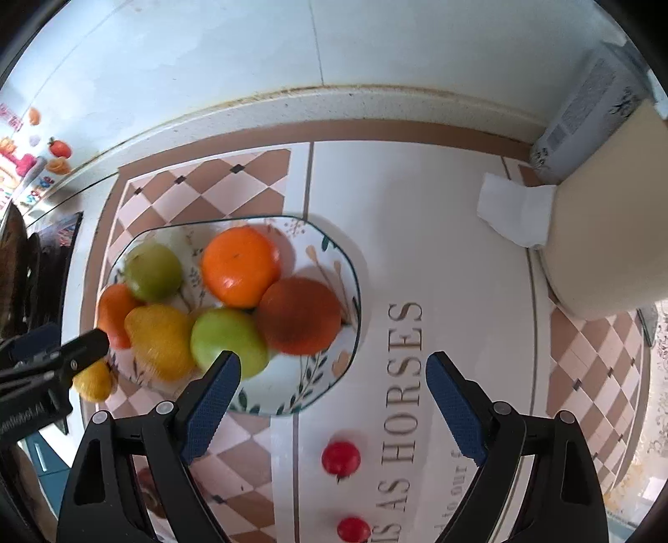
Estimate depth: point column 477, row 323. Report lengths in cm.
19.8 centimeters from the camera.
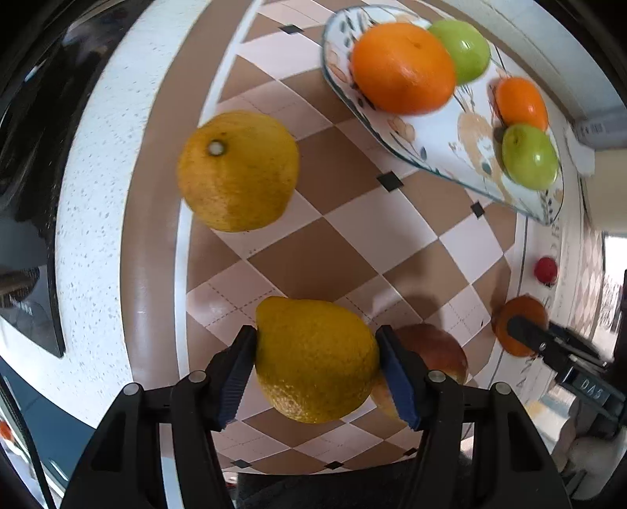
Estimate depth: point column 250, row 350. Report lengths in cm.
9.9 centimeters from the camera.
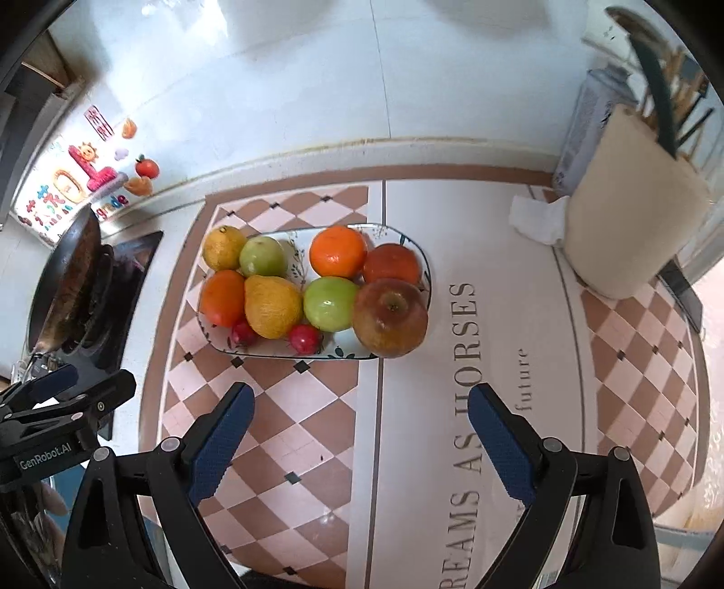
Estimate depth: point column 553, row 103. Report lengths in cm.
24.0 centimeters from the camera.
